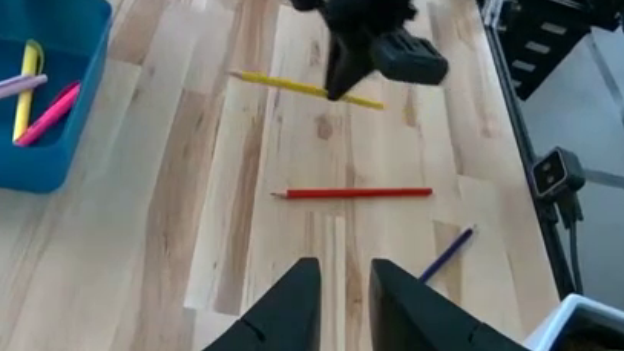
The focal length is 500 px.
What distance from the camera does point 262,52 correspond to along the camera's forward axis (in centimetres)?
58.4

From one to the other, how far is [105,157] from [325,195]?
0.671ft

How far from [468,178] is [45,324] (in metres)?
0.438

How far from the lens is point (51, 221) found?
386mm

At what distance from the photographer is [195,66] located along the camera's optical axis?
0.538 metres

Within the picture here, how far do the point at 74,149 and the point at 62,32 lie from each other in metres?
0.131

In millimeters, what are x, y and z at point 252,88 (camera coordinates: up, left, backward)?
(95, 65, -545)

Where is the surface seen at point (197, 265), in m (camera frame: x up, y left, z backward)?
(-0.074, 0.094, -0.401)

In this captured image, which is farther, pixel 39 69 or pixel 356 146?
pixel 356 146

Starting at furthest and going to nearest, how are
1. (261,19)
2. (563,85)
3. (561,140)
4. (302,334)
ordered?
(563,85) → (561,140) → (261,19) → (302,334)

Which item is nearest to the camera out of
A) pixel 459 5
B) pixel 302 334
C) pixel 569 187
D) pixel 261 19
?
pixel 302 334

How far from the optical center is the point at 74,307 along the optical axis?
1.154ft

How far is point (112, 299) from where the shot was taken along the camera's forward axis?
36.4 cm

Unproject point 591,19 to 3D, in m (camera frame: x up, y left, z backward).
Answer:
(0.275, -0.492, -0.887)

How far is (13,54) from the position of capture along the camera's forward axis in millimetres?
468

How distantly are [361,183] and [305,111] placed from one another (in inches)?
4.11

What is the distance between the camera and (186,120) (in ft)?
1.607

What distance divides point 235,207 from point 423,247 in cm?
18.7

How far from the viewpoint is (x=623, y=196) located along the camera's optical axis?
2.185m

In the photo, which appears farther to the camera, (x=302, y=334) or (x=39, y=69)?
(x=39, y=69)

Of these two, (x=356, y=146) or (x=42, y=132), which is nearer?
(x=42, y=132)

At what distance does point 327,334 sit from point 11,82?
1.126 ft

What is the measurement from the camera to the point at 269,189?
46.9 centimetres
